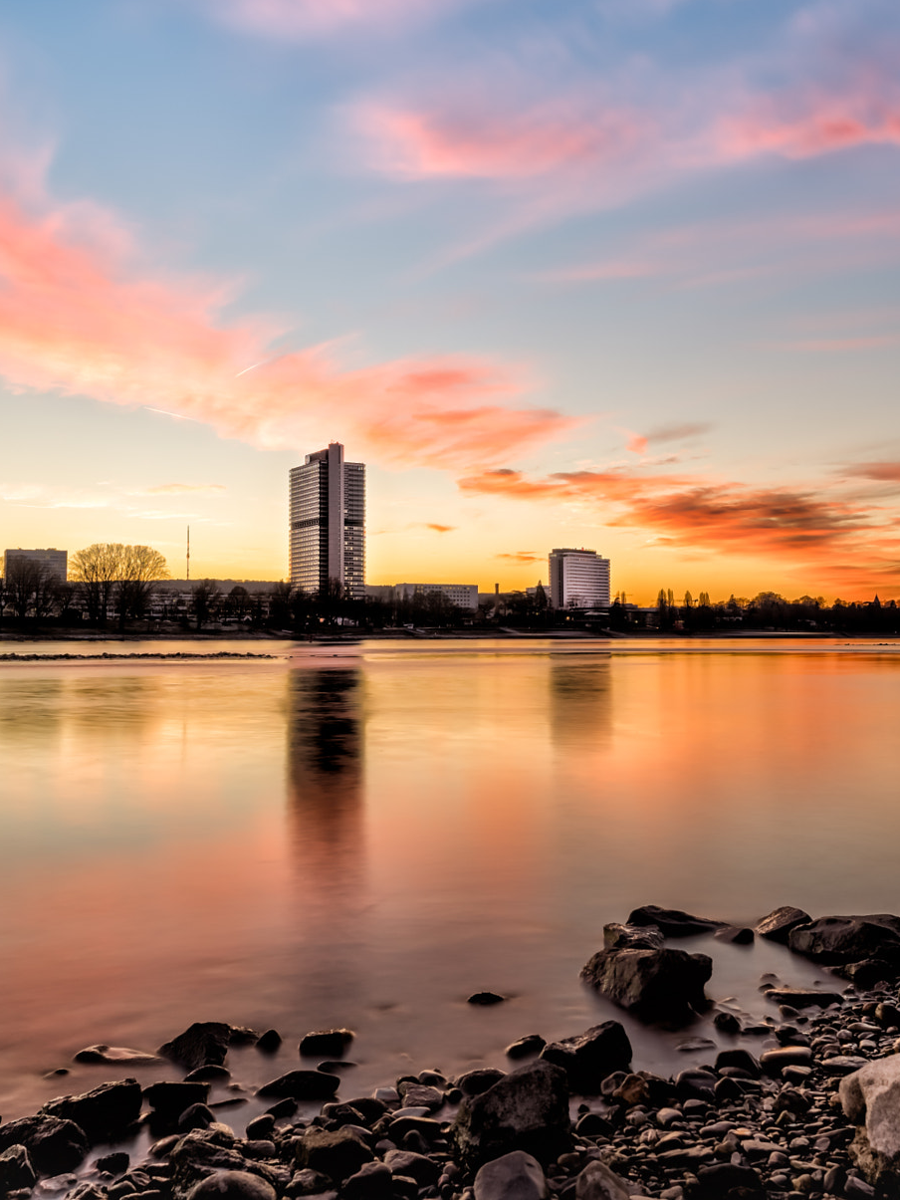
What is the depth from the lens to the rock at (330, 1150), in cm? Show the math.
Edge pixels: (295, 1160), (374, 1154)
Actual size parallel to the image plane: about 39.5 cm
Apparent size = sqrt((374 - 295)^2 + (1160 - 1154)^2) = 79 px
Focal length: about 980 px
Depth = focal length * actual size / apparent size = 980 * 39.5 / 79 = 490.0 cm
